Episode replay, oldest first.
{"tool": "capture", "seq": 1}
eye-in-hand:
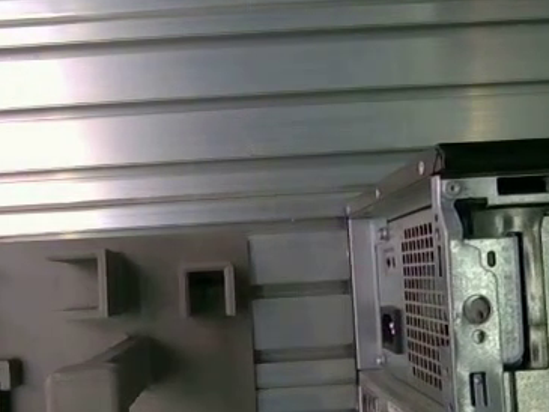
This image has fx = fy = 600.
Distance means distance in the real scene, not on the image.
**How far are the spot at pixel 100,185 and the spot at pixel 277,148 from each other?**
11.4 cm

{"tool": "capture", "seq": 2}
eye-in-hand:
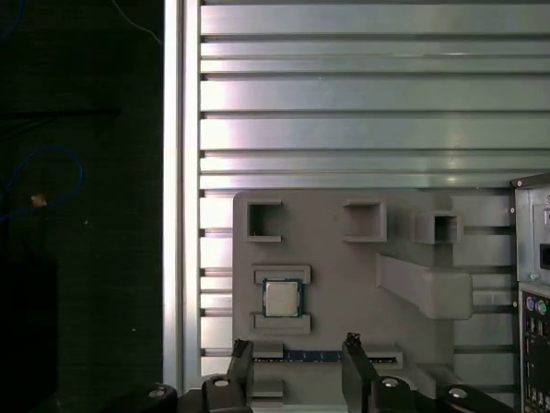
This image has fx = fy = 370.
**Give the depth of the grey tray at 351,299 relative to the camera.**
35.7 cm

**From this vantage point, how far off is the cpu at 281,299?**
34.4 cm

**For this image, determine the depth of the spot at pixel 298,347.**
35.5 cm

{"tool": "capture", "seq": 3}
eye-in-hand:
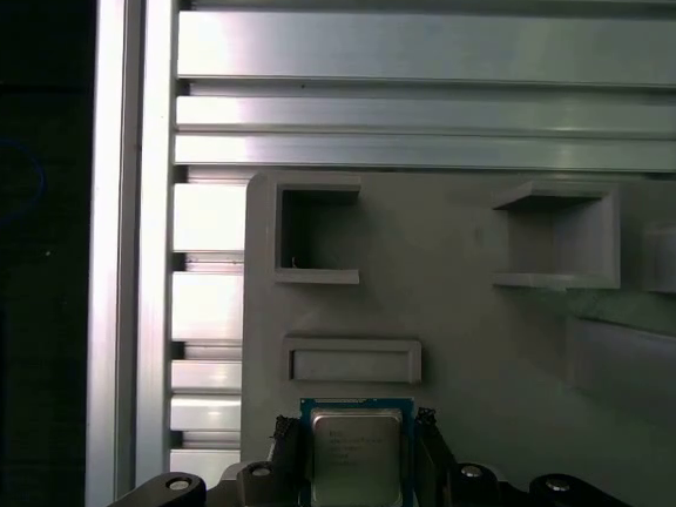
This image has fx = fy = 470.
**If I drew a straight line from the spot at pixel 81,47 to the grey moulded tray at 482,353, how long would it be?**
119.6 cm

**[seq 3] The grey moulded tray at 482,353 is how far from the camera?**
20.4 cm

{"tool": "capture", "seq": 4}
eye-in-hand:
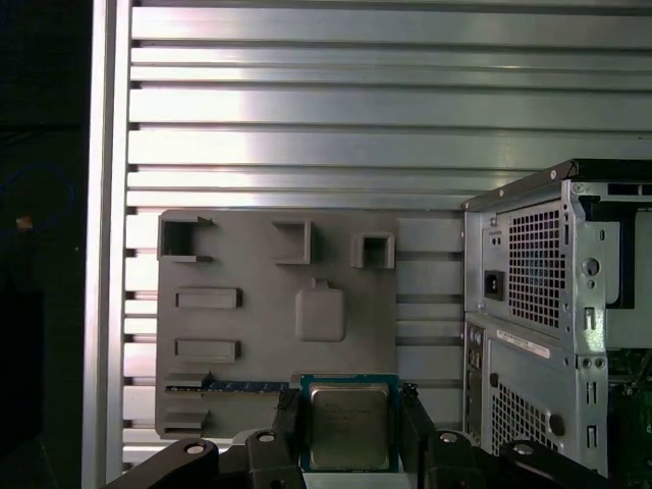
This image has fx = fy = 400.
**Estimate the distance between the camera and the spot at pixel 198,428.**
34.9 cm

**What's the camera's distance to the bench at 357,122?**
38.2 cm

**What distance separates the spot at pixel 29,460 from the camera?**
120.1 cm

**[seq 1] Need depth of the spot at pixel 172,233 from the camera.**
36.5 cm

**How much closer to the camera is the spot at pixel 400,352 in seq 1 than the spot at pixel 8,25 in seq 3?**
73.9 cm

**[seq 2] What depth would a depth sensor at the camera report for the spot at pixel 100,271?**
121.0 cm

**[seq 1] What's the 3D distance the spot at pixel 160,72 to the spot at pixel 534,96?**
23.8 cm

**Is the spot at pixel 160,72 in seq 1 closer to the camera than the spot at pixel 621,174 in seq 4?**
no

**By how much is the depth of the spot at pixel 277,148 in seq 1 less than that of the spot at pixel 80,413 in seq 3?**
64.9 cm

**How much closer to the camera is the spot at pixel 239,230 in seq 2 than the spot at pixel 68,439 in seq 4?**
84.1 cm

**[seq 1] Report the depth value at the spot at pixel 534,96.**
39.5 cm

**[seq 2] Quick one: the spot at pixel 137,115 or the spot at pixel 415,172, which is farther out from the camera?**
the spot at pixel 137,115

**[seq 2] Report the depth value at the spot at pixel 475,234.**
36.7 cm

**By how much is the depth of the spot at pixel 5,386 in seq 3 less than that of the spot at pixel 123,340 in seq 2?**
17.1 cm

